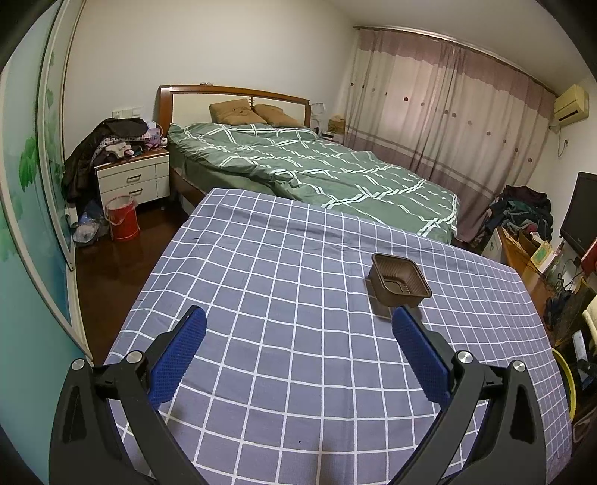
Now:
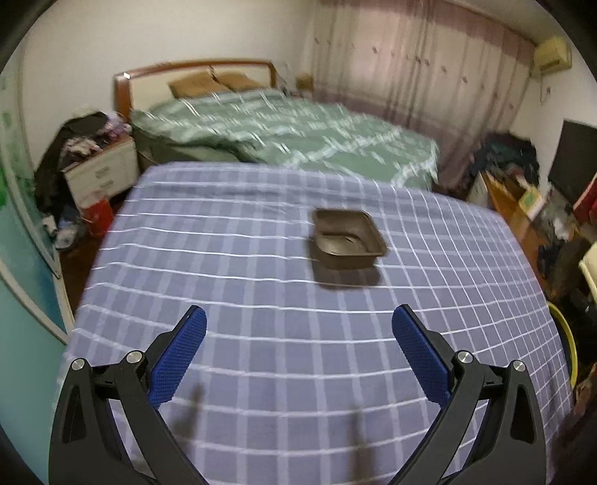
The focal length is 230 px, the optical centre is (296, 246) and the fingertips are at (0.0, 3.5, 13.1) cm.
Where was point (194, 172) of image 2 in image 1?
[257, 202]
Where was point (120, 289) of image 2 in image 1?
[187, 299]
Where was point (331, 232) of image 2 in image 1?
[385, 276]
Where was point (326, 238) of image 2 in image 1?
[384, 280]
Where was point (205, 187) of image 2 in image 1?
[270, 218]
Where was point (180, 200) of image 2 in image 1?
[248, 226]
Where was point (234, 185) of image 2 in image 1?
[297, 221]
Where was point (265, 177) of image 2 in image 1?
[324, 219]
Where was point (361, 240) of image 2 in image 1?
[406, 284]
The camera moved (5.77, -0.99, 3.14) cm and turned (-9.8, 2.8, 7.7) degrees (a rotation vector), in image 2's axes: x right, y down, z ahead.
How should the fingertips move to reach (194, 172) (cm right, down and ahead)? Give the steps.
Match in image 1: (257, 202)
Lens distortion: too large to triangulate
Estimated depth ~ 28.7 cm
Right of the camera ~ -14.3 cm
Down from the camera ~ -10.3 cm
From the fingertips = (right, down, depth) - fingertips = (-14.3, -10.3, 28.7) - (0.0, 3.5, 13.1) = (-14.3, -13.8, 15.6) cm
Between the fingers? no
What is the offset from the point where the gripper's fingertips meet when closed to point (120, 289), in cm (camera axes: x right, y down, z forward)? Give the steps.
Match in image 1: (187, 299)
Lens distortion: too large to triangulate
Estimated depth ~ 16.5 cm
Right of the camera ~ -16.3 cm
Down from the camera ~ 4.0 cm
From the fingertips = (right, down, depth) - fingertips = (-16.3, 4.0, 16.5) - (0.0, 3.5, 13.1) = (-16.3, 0.5, 3.4) cm
Between the fingers? no
